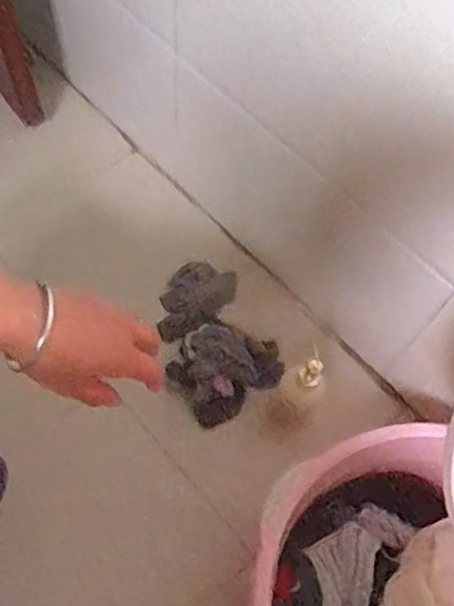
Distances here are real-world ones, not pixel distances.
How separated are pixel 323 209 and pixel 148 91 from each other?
33.7 centimetres

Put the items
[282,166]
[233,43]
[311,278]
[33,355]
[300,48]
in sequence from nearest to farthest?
[33,355] → [300,48] → [233,43] → [282,166] → [311,278]

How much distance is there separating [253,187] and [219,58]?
18.8cm

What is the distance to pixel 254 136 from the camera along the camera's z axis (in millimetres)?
831

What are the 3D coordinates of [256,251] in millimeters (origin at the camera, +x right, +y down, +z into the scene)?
(45, -82, 974)

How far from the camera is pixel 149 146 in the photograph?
1028 mm

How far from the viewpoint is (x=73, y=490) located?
31.81 inches

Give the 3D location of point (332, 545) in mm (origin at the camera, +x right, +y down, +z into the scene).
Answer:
(115, 265, 697)

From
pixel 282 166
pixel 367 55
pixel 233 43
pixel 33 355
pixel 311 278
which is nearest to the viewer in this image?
pixel 33 355

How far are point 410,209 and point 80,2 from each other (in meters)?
0.581

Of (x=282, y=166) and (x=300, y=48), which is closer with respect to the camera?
(x=300, y=48)

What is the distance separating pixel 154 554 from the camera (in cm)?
79.2

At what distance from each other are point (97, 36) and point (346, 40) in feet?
1.567

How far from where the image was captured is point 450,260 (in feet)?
2.185

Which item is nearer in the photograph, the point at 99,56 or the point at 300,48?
the point at 300,48

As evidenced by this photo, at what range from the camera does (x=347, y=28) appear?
1.981ft

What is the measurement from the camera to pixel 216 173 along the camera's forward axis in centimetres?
95.4

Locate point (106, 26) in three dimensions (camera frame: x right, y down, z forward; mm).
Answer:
(-178, -408, 910)

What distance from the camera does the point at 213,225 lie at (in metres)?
1.007

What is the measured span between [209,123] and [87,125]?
0.959ft

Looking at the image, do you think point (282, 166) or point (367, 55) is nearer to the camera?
point (367, 55)

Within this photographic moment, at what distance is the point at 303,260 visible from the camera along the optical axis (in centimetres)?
92.9

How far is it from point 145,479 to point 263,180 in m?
0.437
